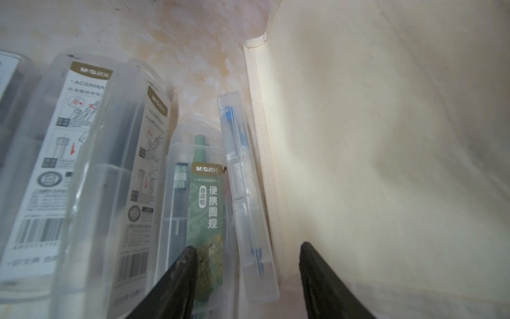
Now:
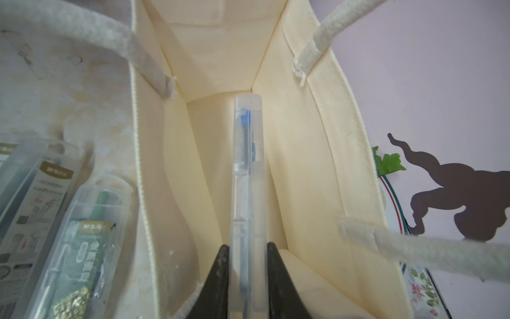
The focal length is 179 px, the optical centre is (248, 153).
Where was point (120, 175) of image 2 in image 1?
[212, 123]
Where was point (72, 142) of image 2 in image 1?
[159, 82]
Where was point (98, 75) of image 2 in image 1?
[172, 17]
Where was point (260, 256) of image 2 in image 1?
moved
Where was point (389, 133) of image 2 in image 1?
hidden
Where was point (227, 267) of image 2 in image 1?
on the gripper
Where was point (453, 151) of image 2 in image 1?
out of view
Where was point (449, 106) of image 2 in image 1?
out of view
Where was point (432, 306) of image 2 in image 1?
out of view
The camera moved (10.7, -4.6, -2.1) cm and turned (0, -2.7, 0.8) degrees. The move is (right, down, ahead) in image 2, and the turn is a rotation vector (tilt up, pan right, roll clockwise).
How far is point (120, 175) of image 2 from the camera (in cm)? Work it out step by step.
In image 1: (212, 123)
Lens distortion: small
With the camera's turn undone = (212, 123) rotated by (0, 2.7, -0.8) degrees = (220, 124)
Parallax in x = 220 - 120 = 100 px
Pixels from centre = 220 - 248 = -28 px
Depth = (focal length * move right - pixels from centre * move ahead) / parallax = (179 * 10.7 - (-28) * (-2.1)) / 100 = (1915.3 - 58.8) / 100 = 1856.5 / 100 = 18.6 cm
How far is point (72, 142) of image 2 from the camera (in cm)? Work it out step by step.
In image 1: (159, 82)
Lens distortion: small
With the camera's turn undone = (159, 82) rotated by (0, 2.7, -0.8) degrees = (168, 85)
Parallax in x = 168 - 72 = 96 px
Pixels from centre = 168 - 248 = -80 px
Depth = (focal length * move right - pixels from centre * move ahead) / parallax = (179 * 10.7 - (-80) * (-2.1)) / 96 = (1915.3 - 168) / 96 = 1747.3 / 96 = 18.2 cm
